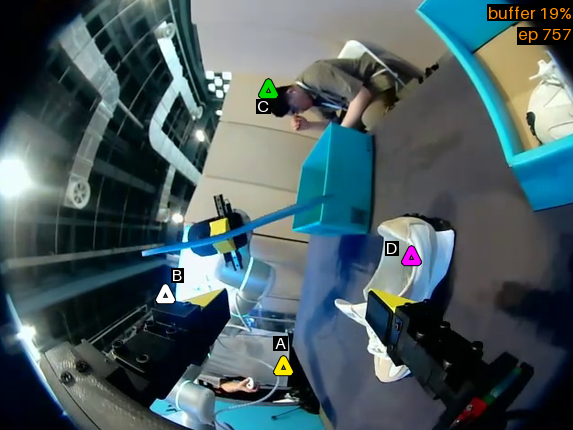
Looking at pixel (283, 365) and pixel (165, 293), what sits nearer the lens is pixel (283, 365).
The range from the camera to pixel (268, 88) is 7.5 ft.
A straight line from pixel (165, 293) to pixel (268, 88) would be 20.0 ft long.
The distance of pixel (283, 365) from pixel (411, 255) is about 3.1 ft.
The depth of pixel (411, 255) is 0.9 ft.
